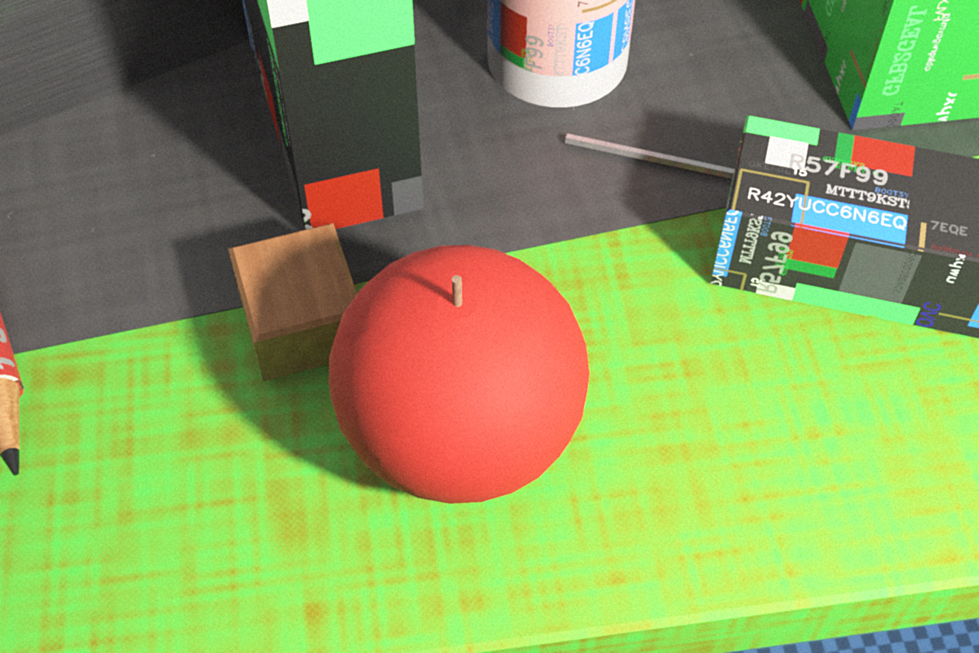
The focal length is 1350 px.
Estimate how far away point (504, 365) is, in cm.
34.3
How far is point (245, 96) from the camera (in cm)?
48.3
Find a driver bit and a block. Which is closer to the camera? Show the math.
Driver bit: pixel (649, 157), depth ≈ 46.3 cm
Block: pixel (293, 297), depth ≈ 40.1 cm
Depths: 40.1 < 46.3
Answer: block
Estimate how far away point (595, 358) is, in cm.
41.9
